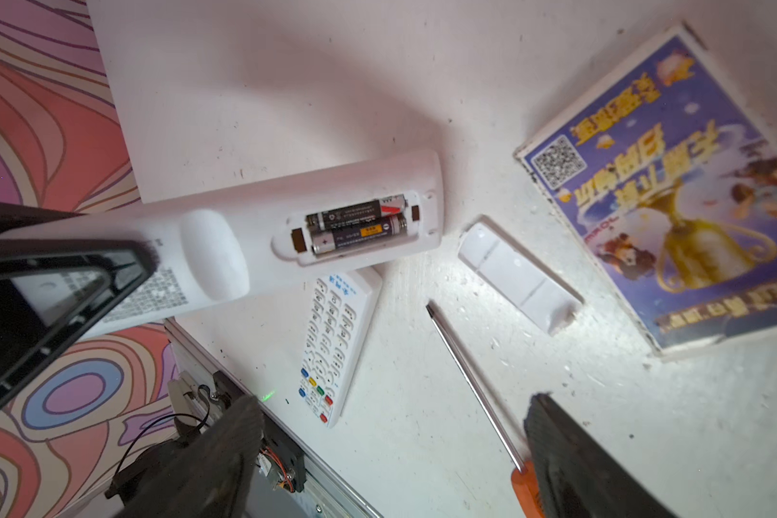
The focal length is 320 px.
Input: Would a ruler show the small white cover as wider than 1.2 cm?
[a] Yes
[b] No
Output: a
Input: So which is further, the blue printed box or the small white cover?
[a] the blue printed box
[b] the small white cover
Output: b
